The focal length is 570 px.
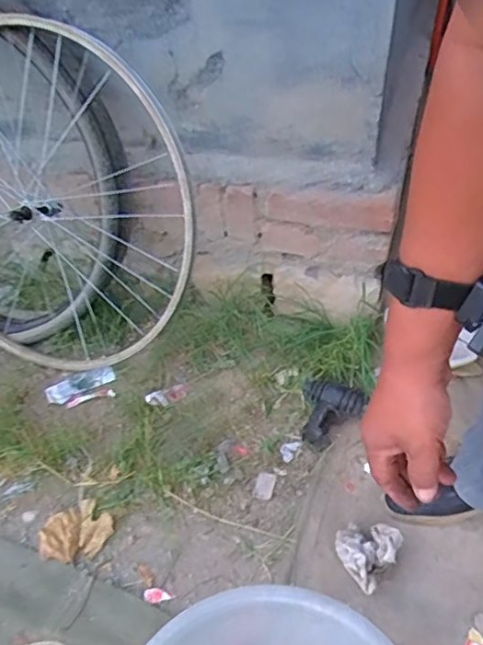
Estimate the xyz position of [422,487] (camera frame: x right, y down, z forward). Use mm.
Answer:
(150, 137, 451)

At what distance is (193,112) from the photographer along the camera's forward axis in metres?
1.040

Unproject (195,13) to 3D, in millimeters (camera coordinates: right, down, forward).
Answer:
(-67, -455, 925)

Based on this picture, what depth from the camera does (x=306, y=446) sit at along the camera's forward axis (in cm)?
93.3

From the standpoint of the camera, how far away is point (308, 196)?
1030mm

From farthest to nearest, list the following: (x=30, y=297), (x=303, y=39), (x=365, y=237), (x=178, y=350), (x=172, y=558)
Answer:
(x=30, y=297) > (x=178, y=350) > (x=365, y=237) > (x=303, y=39) > (x=172, y=558)

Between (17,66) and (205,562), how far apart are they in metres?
0.819

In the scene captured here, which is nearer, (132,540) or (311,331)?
(132,540)

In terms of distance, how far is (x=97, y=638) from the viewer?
0.720 meters

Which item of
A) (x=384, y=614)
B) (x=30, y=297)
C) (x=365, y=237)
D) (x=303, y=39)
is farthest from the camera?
(x=30, y=297)

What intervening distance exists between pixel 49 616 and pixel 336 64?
905 millimetres

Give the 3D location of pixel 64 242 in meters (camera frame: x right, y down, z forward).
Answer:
(-0.363, -0.158, 1.220)

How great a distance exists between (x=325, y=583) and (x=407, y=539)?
139mm

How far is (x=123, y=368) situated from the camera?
1139 millimetres

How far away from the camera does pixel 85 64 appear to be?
912mm

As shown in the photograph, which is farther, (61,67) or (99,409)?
(99,409)

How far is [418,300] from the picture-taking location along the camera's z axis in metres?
0.402

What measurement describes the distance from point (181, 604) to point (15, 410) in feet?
1.653

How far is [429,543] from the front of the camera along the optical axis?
0.790m

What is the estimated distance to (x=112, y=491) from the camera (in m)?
0.878

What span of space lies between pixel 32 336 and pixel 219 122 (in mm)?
549

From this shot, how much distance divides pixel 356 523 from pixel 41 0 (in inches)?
36.85

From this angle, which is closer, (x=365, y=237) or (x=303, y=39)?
(x=303, y=39)
